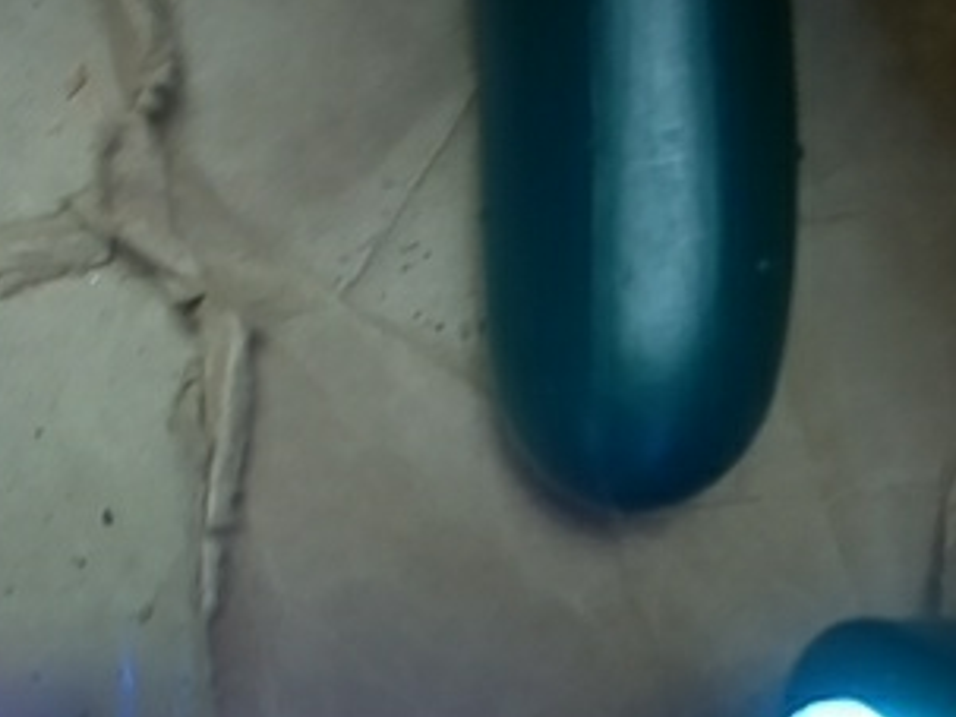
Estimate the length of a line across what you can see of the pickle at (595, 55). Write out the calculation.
Actual size ≈ 2.6 cm
Opposite edges: (479, 61), (794, 47)
Size in the image = √((794 - 479)² + (61 - 47)²) = 315 px
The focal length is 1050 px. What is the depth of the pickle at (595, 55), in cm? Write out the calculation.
Distance = focal length × actual size / size in the image = 1050 × 2.6 / 315 = 8.7 cm
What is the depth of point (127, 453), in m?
0.092
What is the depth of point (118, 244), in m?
0.092
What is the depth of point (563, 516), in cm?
9.4
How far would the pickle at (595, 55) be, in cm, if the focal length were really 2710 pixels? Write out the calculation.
Distance = focal length × actual size / size in the image = 2710 × 2.6 / 315 = 22.4 cm
